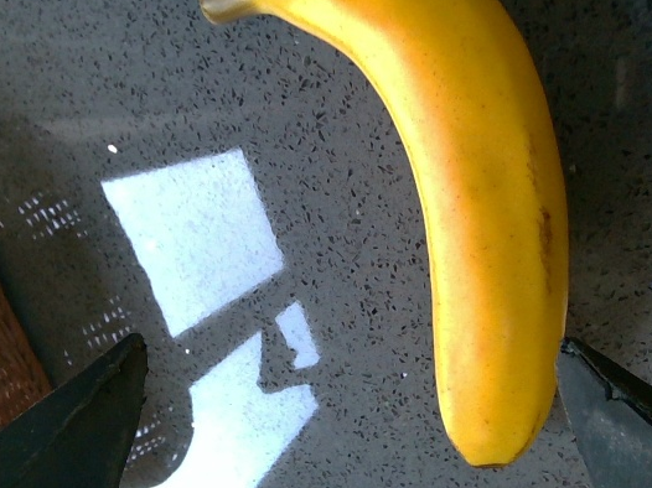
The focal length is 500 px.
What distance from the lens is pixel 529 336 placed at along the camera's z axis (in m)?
0.134

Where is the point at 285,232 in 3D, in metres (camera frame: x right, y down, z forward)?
(-0.017, -0.005, 0.201)

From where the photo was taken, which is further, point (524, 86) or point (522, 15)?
point (522, 15)

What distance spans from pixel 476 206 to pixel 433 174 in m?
0.014

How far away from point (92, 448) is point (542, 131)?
0.387 feet

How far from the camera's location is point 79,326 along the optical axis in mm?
281

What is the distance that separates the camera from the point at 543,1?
14.1 centimetres

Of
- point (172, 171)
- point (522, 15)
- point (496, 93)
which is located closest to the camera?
point (496, 93)

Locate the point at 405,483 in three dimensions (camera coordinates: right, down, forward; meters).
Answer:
(0.034, 0.102, 0.210)

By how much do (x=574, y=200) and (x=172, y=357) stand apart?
0.198 metres

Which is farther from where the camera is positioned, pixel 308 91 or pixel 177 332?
pixel 177 332

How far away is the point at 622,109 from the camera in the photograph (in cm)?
14.1

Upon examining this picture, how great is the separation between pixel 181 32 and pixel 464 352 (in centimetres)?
16.1

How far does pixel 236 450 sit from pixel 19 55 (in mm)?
228

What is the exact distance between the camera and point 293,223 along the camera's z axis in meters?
0.199

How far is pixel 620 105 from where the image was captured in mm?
141

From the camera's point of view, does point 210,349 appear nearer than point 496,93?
No

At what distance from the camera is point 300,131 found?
186mm

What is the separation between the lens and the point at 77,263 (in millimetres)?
266

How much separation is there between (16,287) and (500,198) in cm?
29.5

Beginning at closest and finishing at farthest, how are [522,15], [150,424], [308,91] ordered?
[522,15]
[308,91]
[150,424]

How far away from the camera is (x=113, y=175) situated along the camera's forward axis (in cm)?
23.4

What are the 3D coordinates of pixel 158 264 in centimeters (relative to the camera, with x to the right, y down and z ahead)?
(-8.2, 1.0, 23.8)
